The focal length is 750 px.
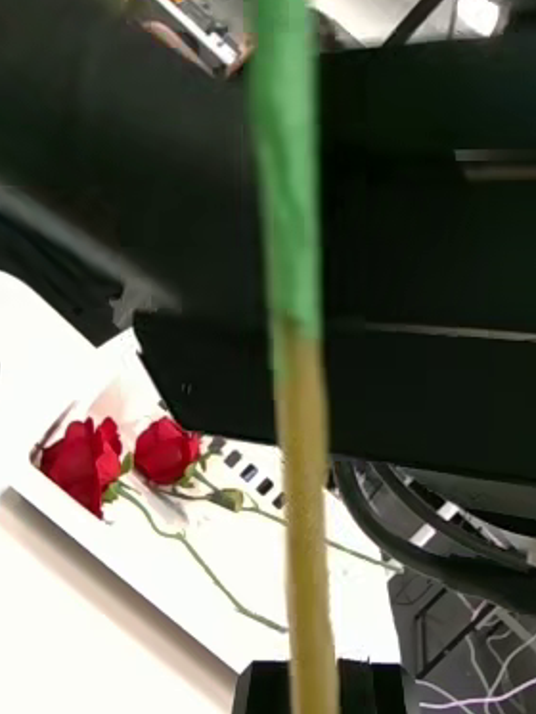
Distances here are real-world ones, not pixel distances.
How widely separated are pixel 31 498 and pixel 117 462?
8.0cm

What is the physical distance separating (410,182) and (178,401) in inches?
1.92

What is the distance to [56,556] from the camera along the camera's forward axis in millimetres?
632

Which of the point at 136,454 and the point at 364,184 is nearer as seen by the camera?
the point at 364,184

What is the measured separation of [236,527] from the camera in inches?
34.35

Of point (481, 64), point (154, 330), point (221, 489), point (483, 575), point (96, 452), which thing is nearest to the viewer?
point (481, 64)

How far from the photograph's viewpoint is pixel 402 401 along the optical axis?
0.330 ft

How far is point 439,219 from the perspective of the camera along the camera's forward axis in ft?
0.318

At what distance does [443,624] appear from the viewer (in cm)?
349.6

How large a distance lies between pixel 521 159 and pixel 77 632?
56.5cm

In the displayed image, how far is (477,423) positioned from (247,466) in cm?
79.7

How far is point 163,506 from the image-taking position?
2.623 ft

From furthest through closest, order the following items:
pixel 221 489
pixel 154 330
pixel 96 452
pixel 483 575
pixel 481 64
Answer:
pixel 221 489 > pixel 96 452 > pixel 483 575 > pixel 154 330 > pixel 481 64

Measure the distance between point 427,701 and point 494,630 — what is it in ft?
3.959

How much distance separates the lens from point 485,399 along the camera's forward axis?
0.095 m

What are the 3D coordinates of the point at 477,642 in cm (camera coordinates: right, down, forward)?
(100.2, 136.1, 359.2)

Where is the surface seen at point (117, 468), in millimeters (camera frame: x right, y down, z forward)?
(-128, 95, 669)

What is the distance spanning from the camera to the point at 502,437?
0.095 metres

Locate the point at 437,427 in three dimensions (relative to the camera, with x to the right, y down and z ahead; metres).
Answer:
(0.022, 0.009, 0.099)

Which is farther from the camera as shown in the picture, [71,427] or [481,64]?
[71,427]

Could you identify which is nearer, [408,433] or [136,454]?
[408,433]

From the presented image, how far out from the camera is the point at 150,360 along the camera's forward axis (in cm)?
12.1

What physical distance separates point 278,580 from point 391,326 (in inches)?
31.42
